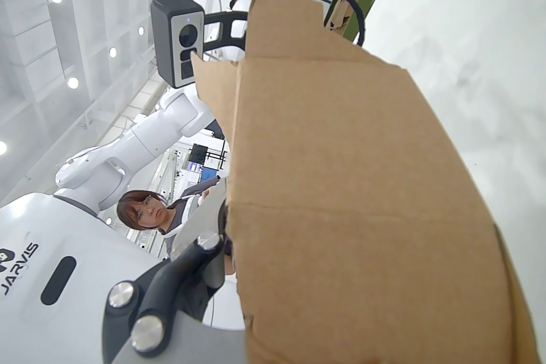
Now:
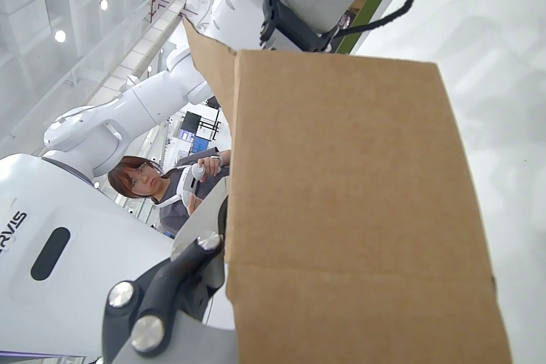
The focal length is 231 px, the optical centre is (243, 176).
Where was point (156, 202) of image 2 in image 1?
[163, 233]
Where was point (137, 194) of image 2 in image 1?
[143, 226]
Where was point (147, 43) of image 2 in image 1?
[153, 83]
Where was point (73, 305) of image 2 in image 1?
[78, 327]
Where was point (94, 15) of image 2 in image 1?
[104, 62]
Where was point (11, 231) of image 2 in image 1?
[25, 260]
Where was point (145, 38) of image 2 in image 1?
[152, 79]
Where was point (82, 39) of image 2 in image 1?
[94, 85]
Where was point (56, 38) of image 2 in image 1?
[69, 85]
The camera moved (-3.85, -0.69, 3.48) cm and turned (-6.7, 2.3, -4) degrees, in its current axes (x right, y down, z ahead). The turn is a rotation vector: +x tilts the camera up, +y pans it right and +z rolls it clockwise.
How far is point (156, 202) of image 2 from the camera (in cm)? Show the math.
Same point in image 1: (163, 233)
Lens distortion: small
Corrected for the turn = (163, 233) rotated by (6.7, -2.3, 4) degrees = (151, 200)
Disparity in x = 151 - 156 = -5 px, too small to triangulate
Depth ≈ 103.7 cm
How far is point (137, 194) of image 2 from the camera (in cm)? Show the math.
Same point in image 1: (143, 226)
Lens distortion: small
Corrected for the turn = (143, 226) rotated by (6.7, -2.3, 4) degrees = (131, 192)
Disparity in x = 131 - 137 = -6 px, too small to triangulate
Depth ≈ 97.7 cm
